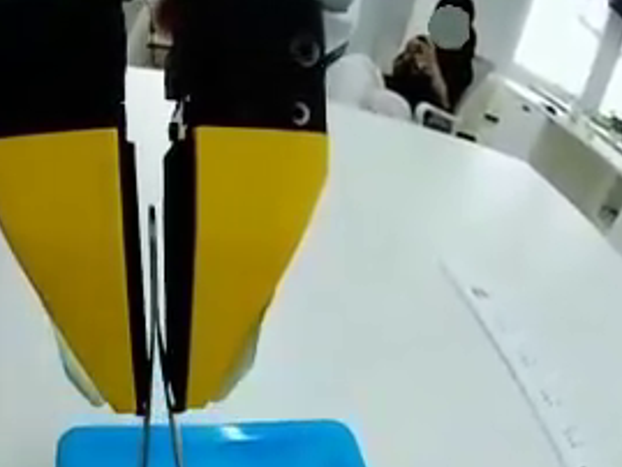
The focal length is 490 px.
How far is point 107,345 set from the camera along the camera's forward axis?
0.230 feet

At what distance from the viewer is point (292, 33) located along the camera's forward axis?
73 mm

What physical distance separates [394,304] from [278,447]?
0.213 meters

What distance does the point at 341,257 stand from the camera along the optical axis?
0.415 m

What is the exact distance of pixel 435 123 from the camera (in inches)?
84.98

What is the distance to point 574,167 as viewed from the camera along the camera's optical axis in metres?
2.761

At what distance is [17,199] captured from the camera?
0.060 metres

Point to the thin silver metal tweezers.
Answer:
[156, 322]

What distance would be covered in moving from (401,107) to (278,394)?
1976mm

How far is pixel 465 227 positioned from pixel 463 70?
190.7 centimetres

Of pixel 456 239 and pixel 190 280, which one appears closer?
pixel 190 280

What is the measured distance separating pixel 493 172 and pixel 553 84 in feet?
15.893

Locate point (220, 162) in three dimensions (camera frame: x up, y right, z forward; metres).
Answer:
(0.010, -0.013, 0.070)

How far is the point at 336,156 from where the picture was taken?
0.611m

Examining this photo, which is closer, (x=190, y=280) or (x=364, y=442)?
(x=190, y=280)

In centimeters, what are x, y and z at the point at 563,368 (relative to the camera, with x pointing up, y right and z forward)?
(-11.6, 24.8, 41.2)

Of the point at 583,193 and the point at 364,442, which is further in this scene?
the point at 583,193

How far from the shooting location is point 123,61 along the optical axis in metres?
0.065
